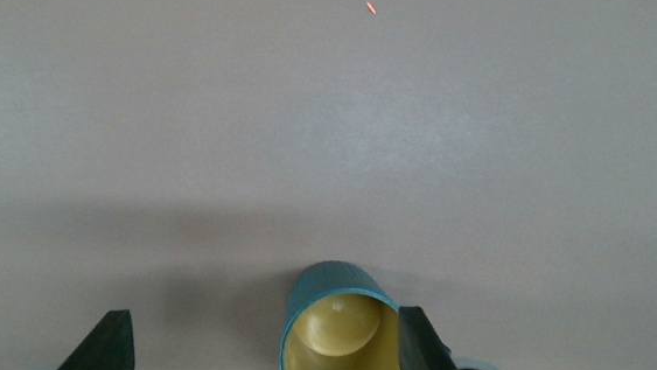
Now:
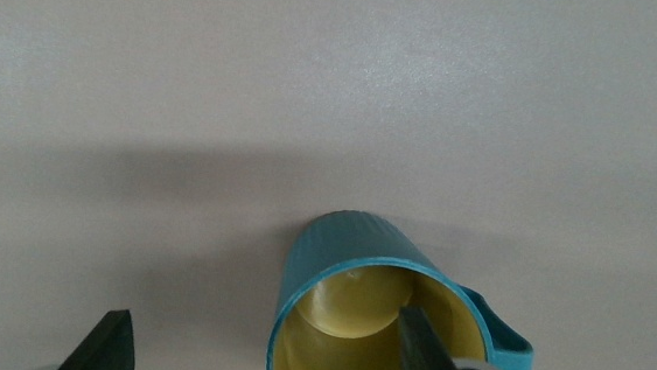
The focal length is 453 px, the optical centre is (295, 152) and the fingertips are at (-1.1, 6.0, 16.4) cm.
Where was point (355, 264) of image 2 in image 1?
[339, 292]
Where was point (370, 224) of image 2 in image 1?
[348, 268]
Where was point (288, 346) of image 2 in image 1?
[293, 357]
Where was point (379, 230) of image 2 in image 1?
[355, 272]
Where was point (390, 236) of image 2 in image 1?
[363, 276]
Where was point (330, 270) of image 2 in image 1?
[321, 295]
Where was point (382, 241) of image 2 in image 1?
[357, 278]
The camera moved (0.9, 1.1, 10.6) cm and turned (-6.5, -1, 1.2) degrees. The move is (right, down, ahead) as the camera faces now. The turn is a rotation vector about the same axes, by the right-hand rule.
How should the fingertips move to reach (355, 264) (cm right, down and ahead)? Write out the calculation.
In image 1: (339, 292)
Lens distortion: small
With the camera's turn undone = (339, 292) rotated by (6.5, 1, -1.2) degrees = (348, 237)
Parallax in y = 237 − 264 = -27 px
Pixels from centre = 237 − 152 = 85 px
Depth = (focal length × move down − pixels from centre × move ahead) / parallax = (453 × 1.1 − 85 × 10.6) / (-27) = (498.3 − 901) / (-27) = -402.7 / (-27) = 14.9 cm
Right of the camera = (x − centre x) × depth / focal length = (355 − 295) × 14.9 / 453 = 2.0 cm
Down from the camera = (y − centre y) × depth / focal length = (264 − 152) × 14.9 / 453 = 3.7 cm
Offset = (right, down, depth) − fingertips = (2.0, 3.7, 14.9) − (-1.1, 6.0, 16.4) = (3.1, -2.3, -1.5) cm
Between the fingers? no
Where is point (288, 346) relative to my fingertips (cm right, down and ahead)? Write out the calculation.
In image 1: (293, 357)
Lens distortion: small
With the camera's turn undone = (293, 357) rotated by (6.5, 1, -1.2) degrees = (304, 298)
Parallax in y = 298 − 346 = -48 px
Pixels from centre = 298 − 152 = 146 px
Depth = (focal length × move down − pixels from centre × move ahead) / parallax = (453 × 1.1 − 146 × 10.6) / (-48) = (498.3 − 1547.6) / (-48) = -1049.3 / (-48) = 21.9 cm
Right of the camera = (x − centre x) × depth / focal length = (288 − 295) × 21.9 / 453 = -0.3 cm
Down from the camera = (y − centre y) × depth / focal length = (346 − 152) × 21.9 / 453 = 9.4 cm
Offset = (right, down, depth) − fingertips = (-0.3, 9.4, 21.9) − (-1.1, 6.0, 16.4) = (0.8, 3.4, 5.5) cm
Between the fingers? no
